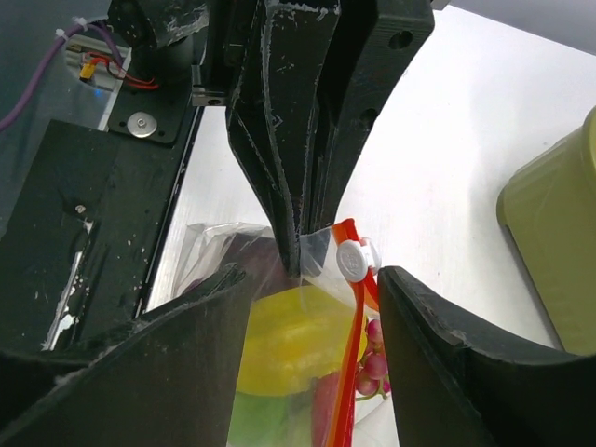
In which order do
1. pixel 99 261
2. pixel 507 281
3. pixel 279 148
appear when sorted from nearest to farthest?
pixel 279 148 < pixel 99 261 < pixel 507 281

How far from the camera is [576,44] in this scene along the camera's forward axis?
64.4cm

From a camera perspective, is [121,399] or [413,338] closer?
[121,399]

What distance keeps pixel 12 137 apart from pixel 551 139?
0.662m

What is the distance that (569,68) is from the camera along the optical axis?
599 mm

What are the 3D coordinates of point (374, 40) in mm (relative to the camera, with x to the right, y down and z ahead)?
(25, -59, 127)

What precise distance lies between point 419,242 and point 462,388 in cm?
41.5

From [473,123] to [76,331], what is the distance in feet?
1.716

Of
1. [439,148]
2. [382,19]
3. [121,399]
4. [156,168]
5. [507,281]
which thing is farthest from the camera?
[439,148]

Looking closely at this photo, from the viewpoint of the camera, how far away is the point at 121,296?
39.1 cm

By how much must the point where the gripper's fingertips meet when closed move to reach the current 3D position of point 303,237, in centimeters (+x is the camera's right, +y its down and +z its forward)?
(-0.3, -1.1, 2.6)

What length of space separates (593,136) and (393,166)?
20.9cm

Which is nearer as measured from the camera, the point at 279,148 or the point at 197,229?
the point at 279,148

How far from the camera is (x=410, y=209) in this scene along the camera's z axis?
1.559 ft

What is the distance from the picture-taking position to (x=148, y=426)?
0.222 feet

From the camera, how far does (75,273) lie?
388 millimetres

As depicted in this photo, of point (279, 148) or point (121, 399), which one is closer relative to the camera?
point (121, 399)

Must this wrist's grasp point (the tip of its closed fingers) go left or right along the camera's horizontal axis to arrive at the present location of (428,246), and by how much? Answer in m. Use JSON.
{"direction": "right", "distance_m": 0.149}

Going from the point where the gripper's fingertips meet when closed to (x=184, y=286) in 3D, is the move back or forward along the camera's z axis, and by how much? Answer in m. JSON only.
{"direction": "forward", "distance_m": 0.256}

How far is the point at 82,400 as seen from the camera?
5.2 cm

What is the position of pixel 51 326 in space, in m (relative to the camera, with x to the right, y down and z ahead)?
(-0.221, 0.093, 0.371)

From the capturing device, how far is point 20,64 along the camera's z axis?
0.435m

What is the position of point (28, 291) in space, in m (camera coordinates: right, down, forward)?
(-0.244, 0.062, 0.376)

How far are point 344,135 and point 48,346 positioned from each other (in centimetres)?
34.9

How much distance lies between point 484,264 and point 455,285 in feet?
0.165

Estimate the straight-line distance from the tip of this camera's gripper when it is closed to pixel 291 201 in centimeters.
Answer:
3.2

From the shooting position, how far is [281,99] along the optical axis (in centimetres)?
13.8
